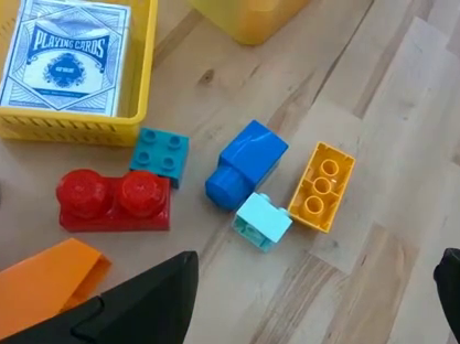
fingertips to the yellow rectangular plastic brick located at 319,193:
14.4 cm
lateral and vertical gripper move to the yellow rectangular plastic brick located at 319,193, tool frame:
right 1.4 cm; down 2.5 cm
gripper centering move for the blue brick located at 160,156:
left 9.2 cm; up 0.3 cm
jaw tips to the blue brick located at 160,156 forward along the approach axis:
13.5 cm
